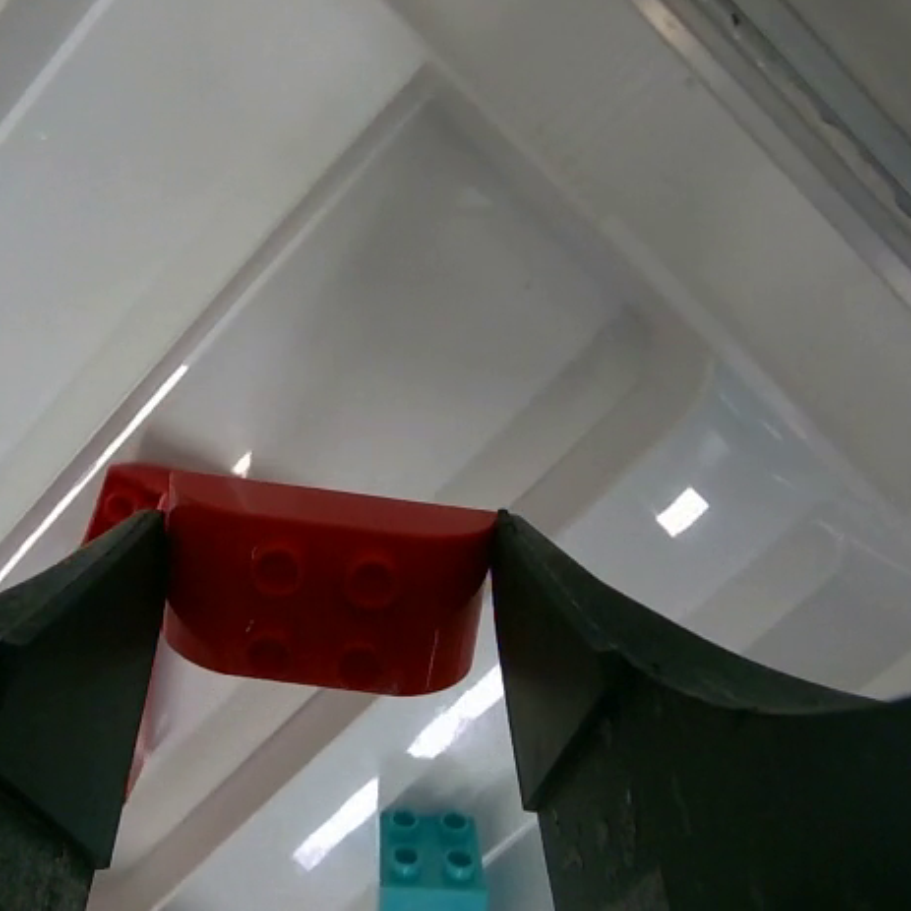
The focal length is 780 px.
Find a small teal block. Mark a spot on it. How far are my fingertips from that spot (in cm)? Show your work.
Where the fingertips would meet: at (327, 532), depth ~ 14.9 cm
Small teal block: at (429, 852), depth ~ 23.3 cm
Ahead = object depth - fingertip depth = 23.3 - 14.9 = 8.4 cm
Right of the fingertips ~ 2.8 cm
Down from the fingertips ~ 10.8 cm
Straight-line distance = sqrt(ahead**2 + right**2 + down**2) = sqrt(8.4**2 + 2.8**2 + 10.8**2) = 14.0 cm
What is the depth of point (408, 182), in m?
0.208
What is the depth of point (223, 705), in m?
0.244
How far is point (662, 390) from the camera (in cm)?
21.9
